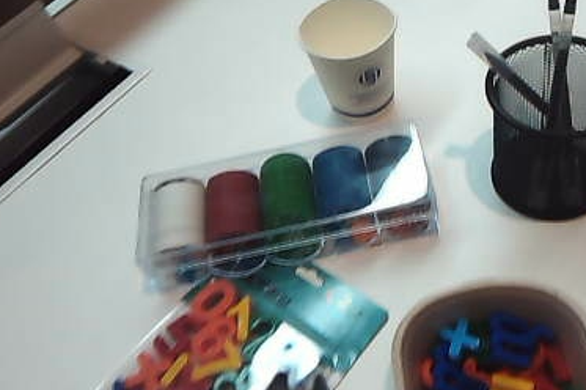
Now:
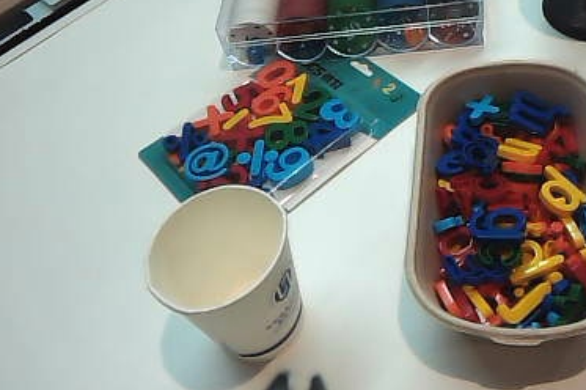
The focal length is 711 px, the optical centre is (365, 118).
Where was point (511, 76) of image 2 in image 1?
[487, 298]
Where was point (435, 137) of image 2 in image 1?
[415, 384]
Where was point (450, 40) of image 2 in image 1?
[401, 234]
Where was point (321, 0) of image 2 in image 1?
[254, 207]
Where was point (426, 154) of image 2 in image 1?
out of view
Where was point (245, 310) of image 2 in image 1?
out of view
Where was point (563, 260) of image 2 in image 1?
out of view
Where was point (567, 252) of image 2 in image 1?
out of view
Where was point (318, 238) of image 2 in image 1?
out of view
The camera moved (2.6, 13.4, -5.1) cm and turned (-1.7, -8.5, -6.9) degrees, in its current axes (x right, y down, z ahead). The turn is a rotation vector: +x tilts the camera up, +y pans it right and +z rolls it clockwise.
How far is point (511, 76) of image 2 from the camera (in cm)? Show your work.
Match in image 1: (487, 298)
Lens distortion: small
Corrected for the turn = (487, 298) rotated by (1.7, 8.5, 6.9) degrees = (575, 302)
Shift in y = 302 - 76 = 226 px
Pixels from centre = 302 - 118 = 184 px
Depth = (focal length * move down - pixels from centre * move ahead) / shift = (711 * 13.4 - 184 * (-5.1)) / 226 = (9527.4 - (-938.4)) / 226 = 10465.8 / 226 = 46.3 cm
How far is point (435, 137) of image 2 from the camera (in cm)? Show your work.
Match in image 1: (415, 384)
Lens distortion: small
Corrected for the turn = (415, 384) rotated by (1.7, 8.5, 6.9) degrees = (490, 375)
Shift in y = 375 - 137 = 238 px
Pixels from centre = 375 - 118 = 257 px
Depth = (focal length * move down - pixels from centre * move ahead) / shift = (711 * 13.4 - 257 * (-5.1)) / 238 = (9527.4 - (-1310.7)) / 238 = 10838.1 / 238 = 45.5 cm
